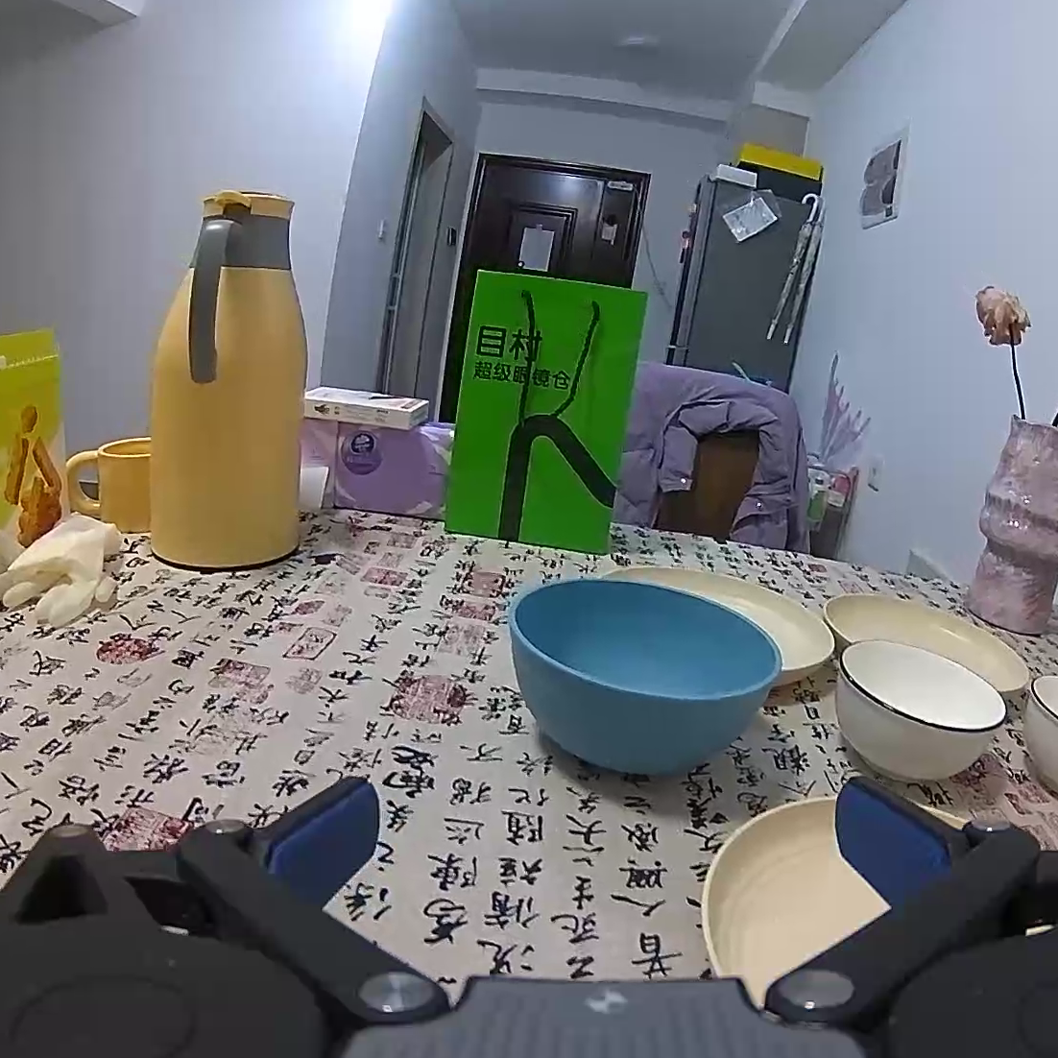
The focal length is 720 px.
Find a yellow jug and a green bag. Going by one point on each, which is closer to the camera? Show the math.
Yellow jug: pixel (230, 364), depth ≈ 48.9 cm
Green bag: pixel (545, 390), depth ≈ 69.8 cm
Comparison: 48.9 < 69.8
Closer: yellow jug
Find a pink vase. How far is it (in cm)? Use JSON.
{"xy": [1036, 516], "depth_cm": 70.7}
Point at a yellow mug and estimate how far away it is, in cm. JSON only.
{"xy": [124, 459], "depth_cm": 56.6}
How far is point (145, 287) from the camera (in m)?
2.487
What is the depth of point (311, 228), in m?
2.474
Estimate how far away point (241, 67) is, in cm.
214.9
